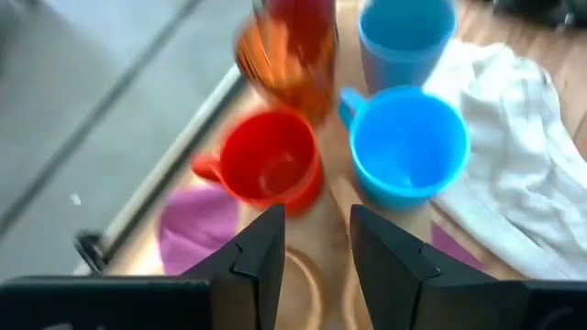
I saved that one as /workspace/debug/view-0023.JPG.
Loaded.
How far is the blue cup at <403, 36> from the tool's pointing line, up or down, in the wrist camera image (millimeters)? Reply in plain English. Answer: You need 76 millimeters up.
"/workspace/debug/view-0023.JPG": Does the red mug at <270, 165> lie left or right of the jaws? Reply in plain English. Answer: Should be left.
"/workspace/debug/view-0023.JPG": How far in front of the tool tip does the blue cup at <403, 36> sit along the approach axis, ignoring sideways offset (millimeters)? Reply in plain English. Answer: About 211 millimeters along the axis.
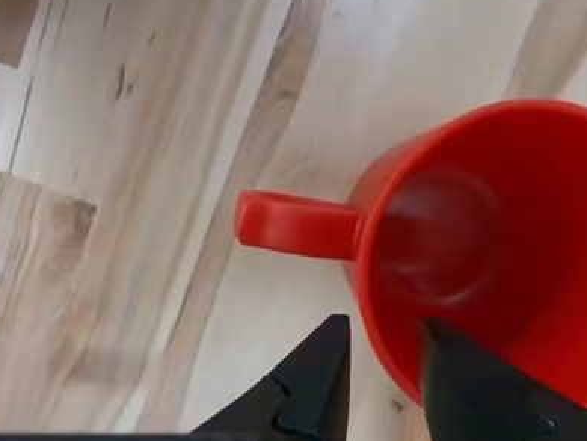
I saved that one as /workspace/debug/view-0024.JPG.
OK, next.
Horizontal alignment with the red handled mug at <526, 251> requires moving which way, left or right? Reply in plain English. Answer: Easy: right.
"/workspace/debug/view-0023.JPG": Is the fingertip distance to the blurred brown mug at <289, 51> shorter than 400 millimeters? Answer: Yes.
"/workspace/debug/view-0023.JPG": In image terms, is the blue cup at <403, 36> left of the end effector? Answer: No.
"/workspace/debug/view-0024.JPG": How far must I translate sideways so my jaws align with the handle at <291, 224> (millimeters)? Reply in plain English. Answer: 24 millimeters left.
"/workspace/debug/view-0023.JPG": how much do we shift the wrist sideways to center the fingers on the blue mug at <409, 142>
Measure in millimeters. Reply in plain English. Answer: 91 millimeters right, approximately.
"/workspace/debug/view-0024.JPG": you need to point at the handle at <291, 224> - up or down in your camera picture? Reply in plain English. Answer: Up, in the camera frame.
